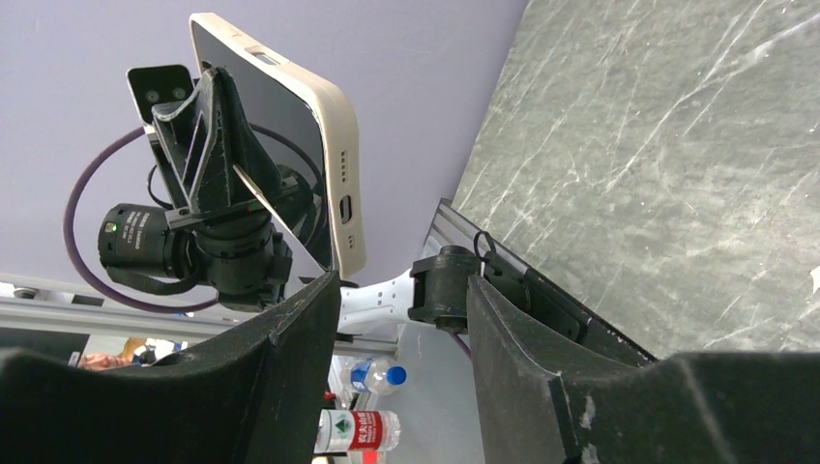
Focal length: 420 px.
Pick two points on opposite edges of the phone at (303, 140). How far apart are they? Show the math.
Physical span ≈ 10.1 cm
Opposite edges: (248, 35), (366, 258)
Span in pixels = √((366 - 248)² + (258 - 35)²) = 252 px
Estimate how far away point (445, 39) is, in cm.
65.9
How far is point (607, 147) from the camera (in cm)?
45.5
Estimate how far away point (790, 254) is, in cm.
29.0
